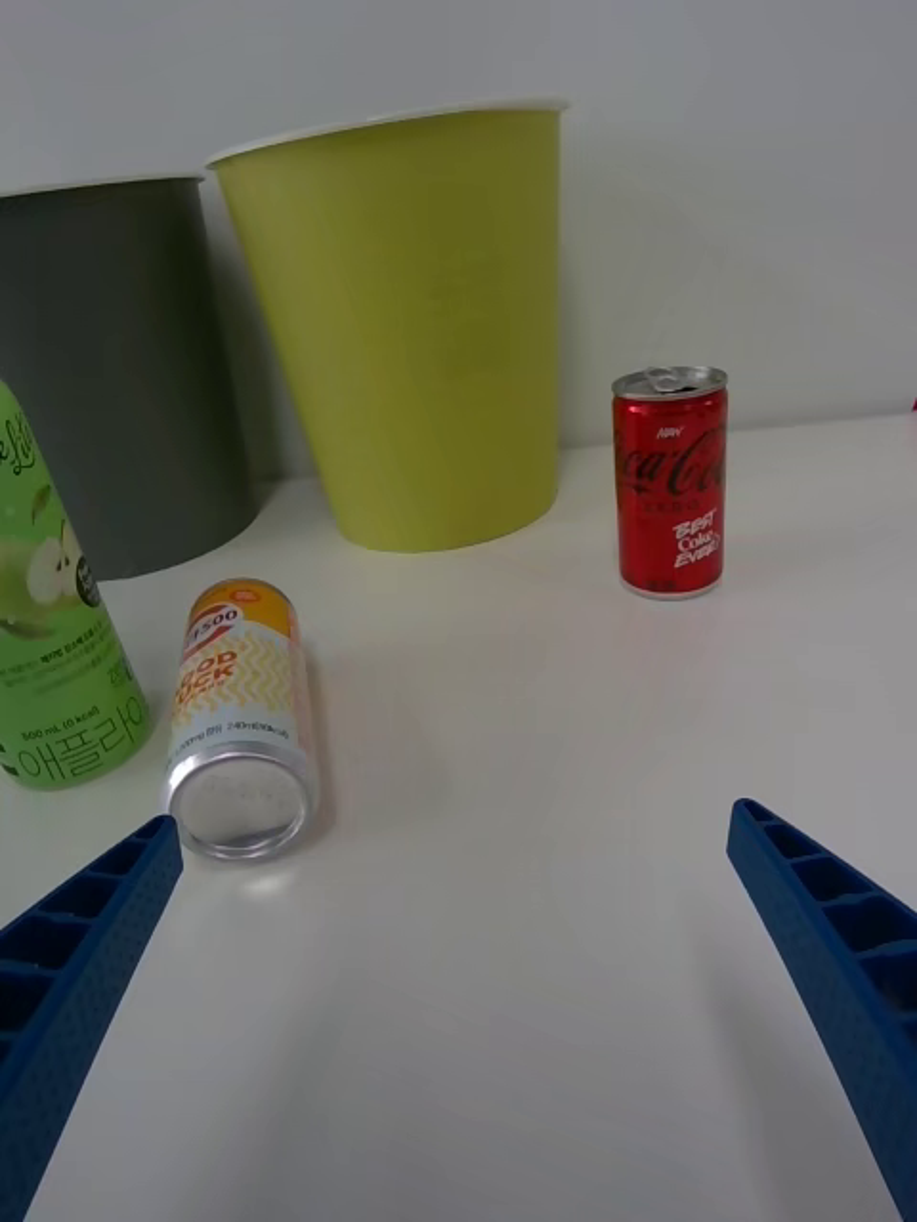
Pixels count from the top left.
Horizontally in the image, is the orange-yellow can at [239, 753] on the left or the right of the green plastic bottle? Format: JSON
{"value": "right"}
Is the orange-yellow can at [239, 753] less than 2.2 cm wide from edge to edge? Format: JSON
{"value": false}
The red can at [669, 443] stays where it is. Does the orange-yellow can at [239, 753] need to be moved left or right to reach it? Format: JSON
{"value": "right"}
